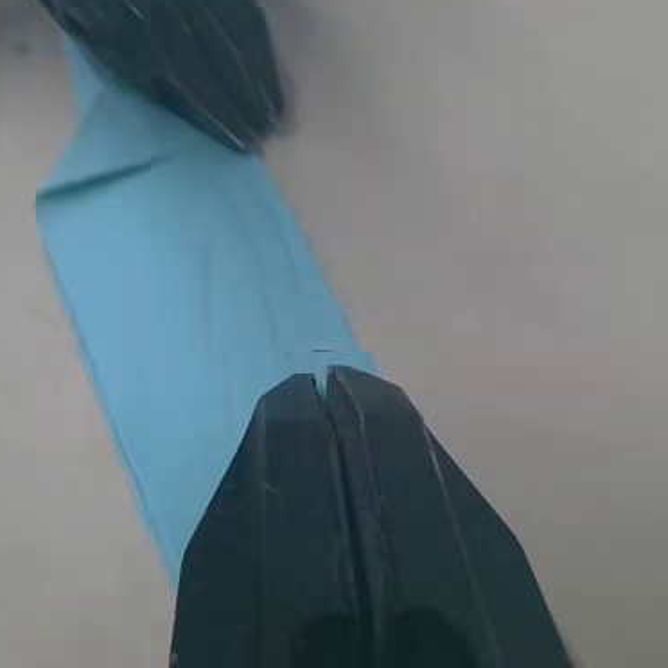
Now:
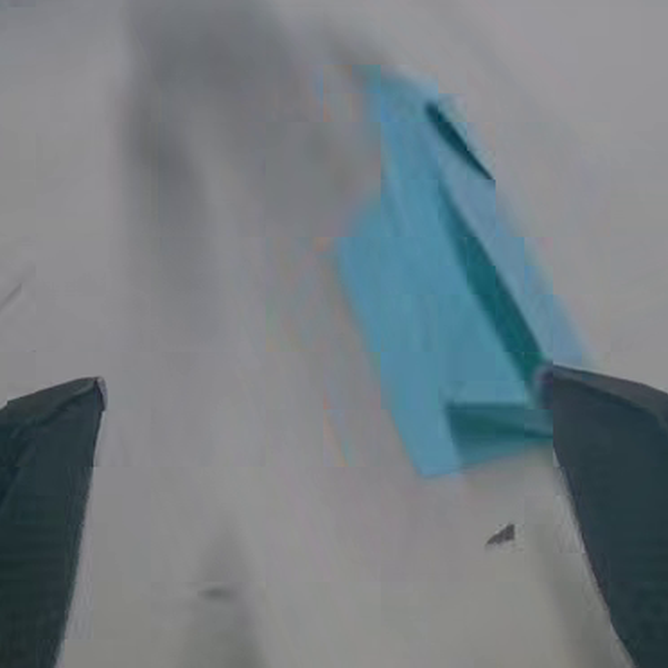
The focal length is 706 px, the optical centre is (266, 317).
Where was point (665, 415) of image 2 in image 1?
on the gripper
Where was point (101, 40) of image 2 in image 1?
out of view
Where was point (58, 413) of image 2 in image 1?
on the gripper
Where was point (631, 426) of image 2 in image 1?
on the gripper
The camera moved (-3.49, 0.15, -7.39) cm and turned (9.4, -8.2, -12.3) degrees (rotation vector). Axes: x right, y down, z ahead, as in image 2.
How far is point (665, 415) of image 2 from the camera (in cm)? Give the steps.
In image 1: it moves with the camera, so can't triangulate
Depth by eye ≈ 7.5 cm
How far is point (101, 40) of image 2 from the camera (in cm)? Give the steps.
In image 1: out of view, so can't triangulate
Depth by eye ≈ 31.5 cm
